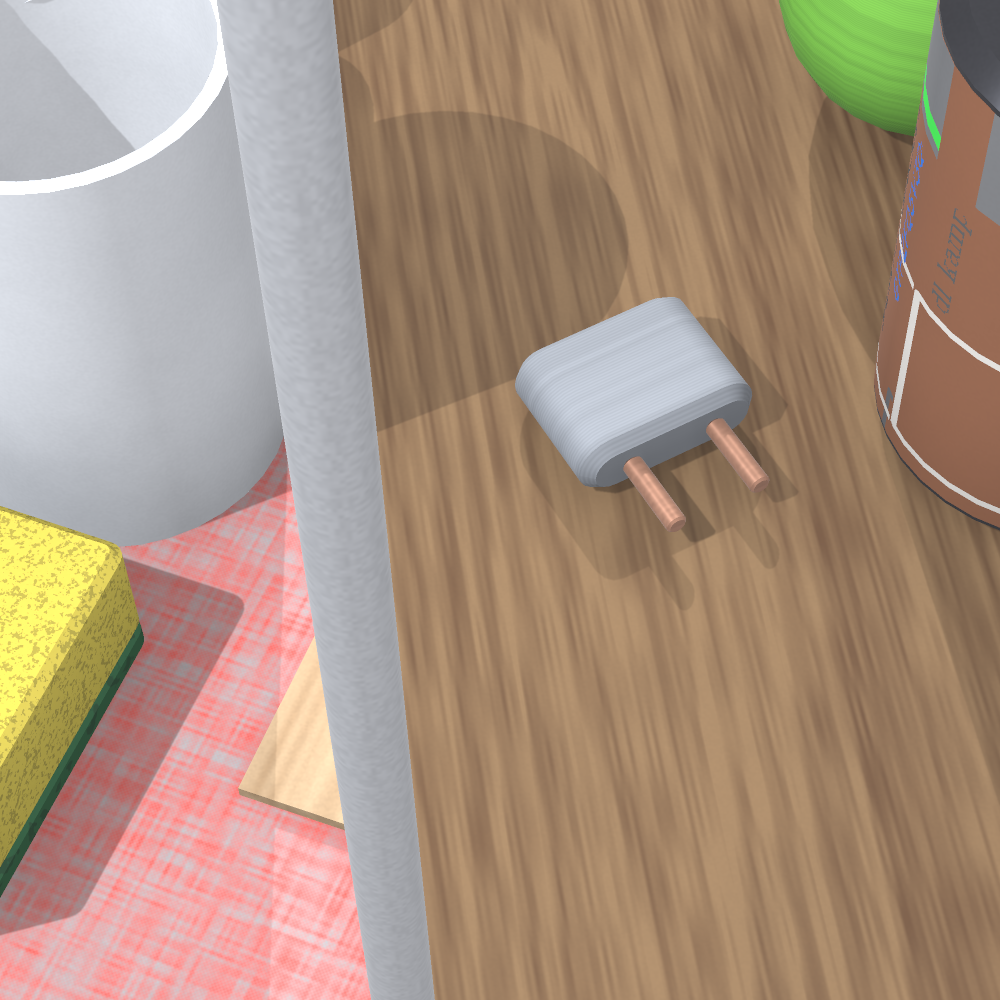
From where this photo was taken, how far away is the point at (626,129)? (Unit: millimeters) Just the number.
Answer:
531
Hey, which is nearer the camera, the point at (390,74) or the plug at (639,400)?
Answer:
plug at (639,400)
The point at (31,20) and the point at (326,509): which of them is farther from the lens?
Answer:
point at (31,20)
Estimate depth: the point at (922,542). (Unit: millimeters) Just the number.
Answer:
464
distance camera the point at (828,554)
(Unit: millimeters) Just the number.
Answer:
463
